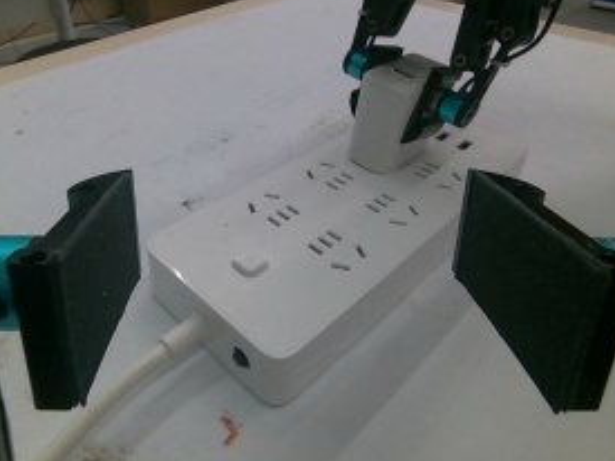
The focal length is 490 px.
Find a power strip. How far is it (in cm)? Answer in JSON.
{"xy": [296, 258], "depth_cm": 20.7}
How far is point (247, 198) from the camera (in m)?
0.241
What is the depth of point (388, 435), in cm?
17.6
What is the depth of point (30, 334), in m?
0.075
